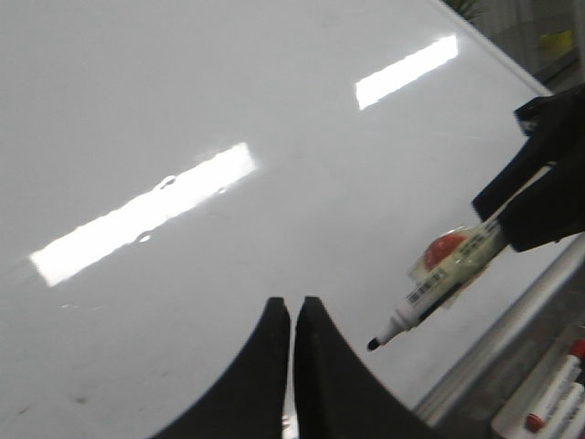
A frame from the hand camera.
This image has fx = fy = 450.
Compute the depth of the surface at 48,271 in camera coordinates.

Maybe 30.5 cm.

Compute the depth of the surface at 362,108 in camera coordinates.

Maybe 47.8 cm.

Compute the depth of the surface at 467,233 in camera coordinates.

Maybe 23.4 cm.

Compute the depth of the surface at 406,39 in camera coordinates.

Maybe 56.7 cm.

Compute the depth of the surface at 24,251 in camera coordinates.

Maybe 30.7 cm.

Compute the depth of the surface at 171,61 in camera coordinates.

Maybe 44.2 cm.

